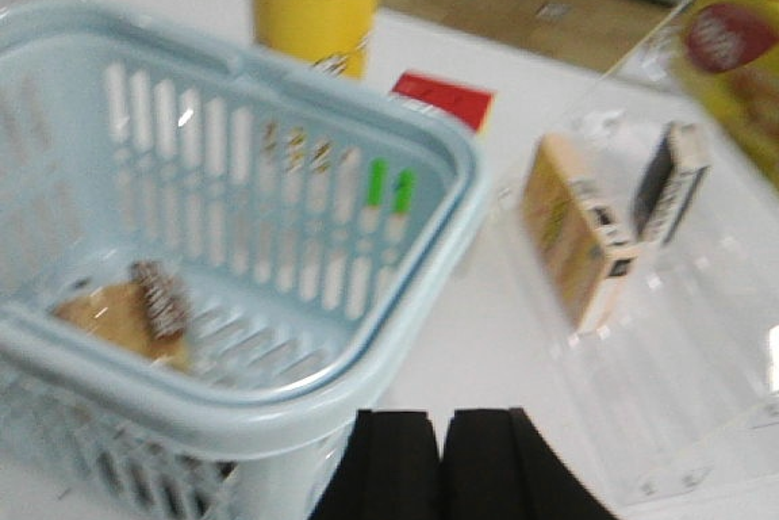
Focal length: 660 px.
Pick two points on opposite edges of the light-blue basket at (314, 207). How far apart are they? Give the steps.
True span ≈ 26.6 cm
Edge pixels: (106, 493), (265, 52)
Apparent span = √((265 − 106)² + (493 − 52)²) = 469 px
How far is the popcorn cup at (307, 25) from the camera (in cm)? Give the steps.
True span ≈ 9.5 cm
Edge pixels: (253, 25), (371, 25)
Apparent span = 371 − 253 = 118 px
Depth = focal length × true span ÷ apparent span = 660 × 9.5 ÷ 118 = 53.1 cm
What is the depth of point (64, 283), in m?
0.492
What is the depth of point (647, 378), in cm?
51.7
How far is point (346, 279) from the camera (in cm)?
46.0
